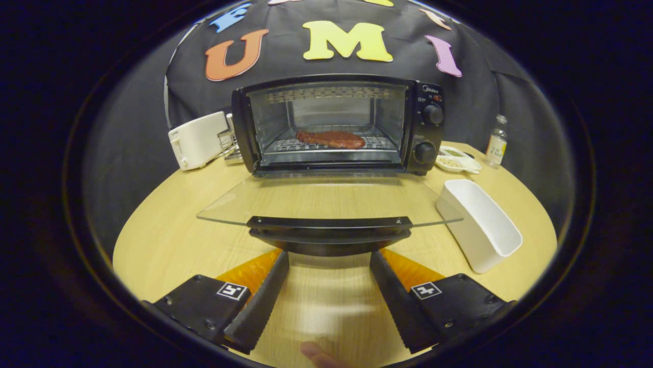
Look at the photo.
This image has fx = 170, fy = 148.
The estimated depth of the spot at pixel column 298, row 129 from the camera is 41.6 centimetres.
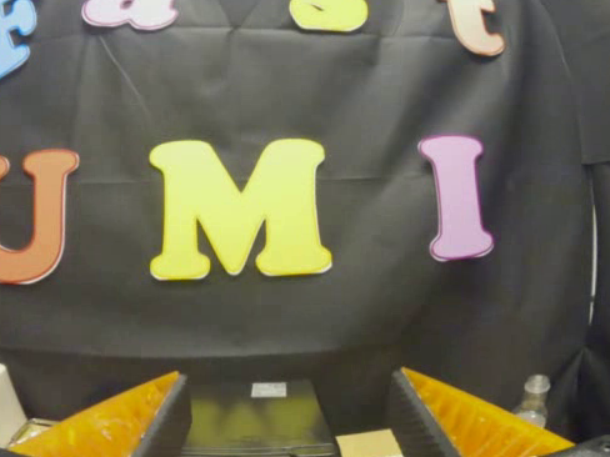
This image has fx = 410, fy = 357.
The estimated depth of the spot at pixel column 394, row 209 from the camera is 81.5 centimetres.
